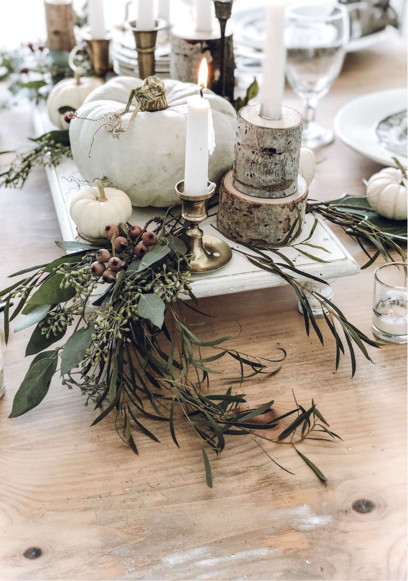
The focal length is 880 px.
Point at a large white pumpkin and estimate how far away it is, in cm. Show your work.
Position in the image: (147, 140)
Endpoints: (71, 142), (234, 138)
Span in the image = √((234 - 71)² + (142 - 138)²) = 163 px
True span ≈ 20.3 cm
Distance = focal length · true span / span in the image = 880 · 20.3 / 163 = 109.6 cm
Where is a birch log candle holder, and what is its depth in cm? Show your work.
Position in the image: (263, 179)
Endpoints: (253, 244), (283, 107)
Span in the image = √((283 - 253)² + (244 - 107)²) = 140 px
True span ≈ 16.4 cm
Distance = focal length · true span / span in the image = 880 · 16.4 / 140 = 103.1 cm
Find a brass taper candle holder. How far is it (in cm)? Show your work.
Position in the image: (197, 237)
Endpoints: (183, 179), (213, 269)
Span in the image = √((213 - 183)² + (269 - 179)²) = 95 px
True span ≈ 11.0 cm
Distance = focal length · true span / span in the image = 880 · 11.0 / 95 = 101.9 cm
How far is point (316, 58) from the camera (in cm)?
145.0
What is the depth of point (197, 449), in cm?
94.8
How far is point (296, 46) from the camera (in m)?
1.439
